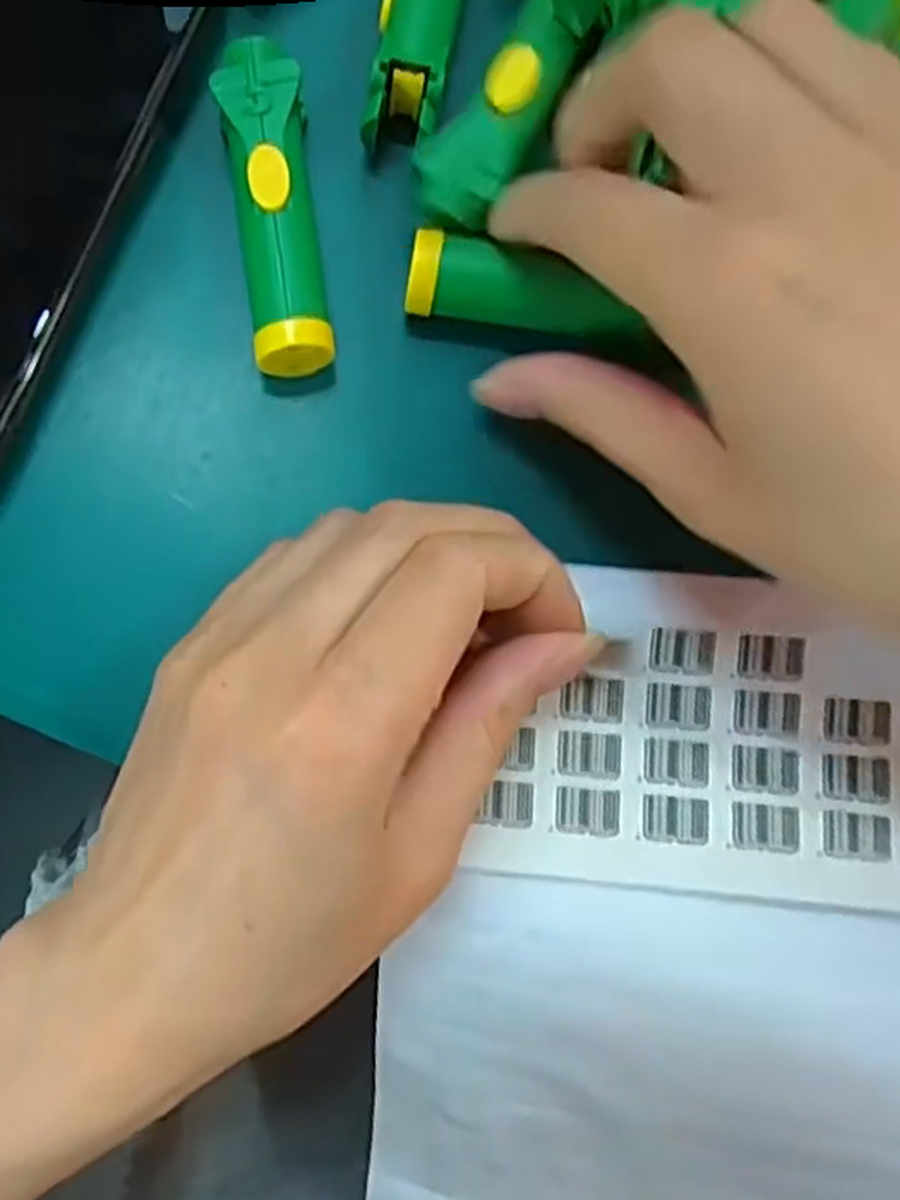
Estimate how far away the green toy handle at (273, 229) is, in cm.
24.0
